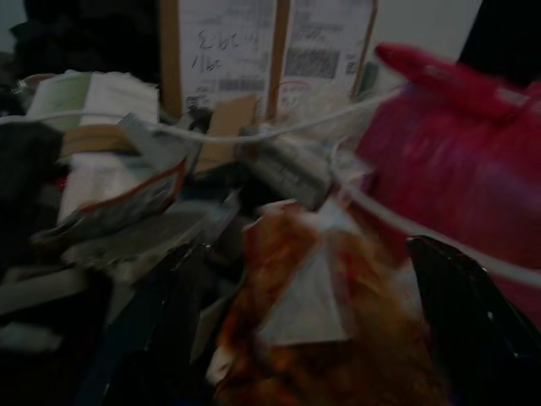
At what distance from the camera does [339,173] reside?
21.2 centimetres

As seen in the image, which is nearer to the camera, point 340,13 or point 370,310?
point 370,310

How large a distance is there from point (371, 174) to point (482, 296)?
0.149m

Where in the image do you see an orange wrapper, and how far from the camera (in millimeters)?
(321,321), 109 millimeters

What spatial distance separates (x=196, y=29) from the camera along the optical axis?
34.7 centimetres

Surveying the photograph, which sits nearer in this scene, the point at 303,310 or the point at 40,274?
the point at 303,310

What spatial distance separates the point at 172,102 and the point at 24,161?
0.722 ft

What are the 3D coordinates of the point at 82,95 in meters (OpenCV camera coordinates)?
(-0.155, -0.084, 0.273)

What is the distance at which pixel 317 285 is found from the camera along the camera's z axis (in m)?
0.111

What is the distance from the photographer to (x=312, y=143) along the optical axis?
230 mm

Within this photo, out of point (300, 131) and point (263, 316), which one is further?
point (300, 131)

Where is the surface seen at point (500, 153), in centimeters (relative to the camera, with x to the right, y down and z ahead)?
(10.1, -2.1, 15.6)

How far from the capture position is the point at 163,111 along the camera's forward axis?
1.224 ft

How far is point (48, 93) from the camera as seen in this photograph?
0.276m

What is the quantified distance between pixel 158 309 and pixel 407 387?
7.4 centimetres

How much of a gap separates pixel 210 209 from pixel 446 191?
125mm

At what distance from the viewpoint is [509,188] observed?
0.145 meters

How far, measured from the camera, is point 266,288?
0.410 ft
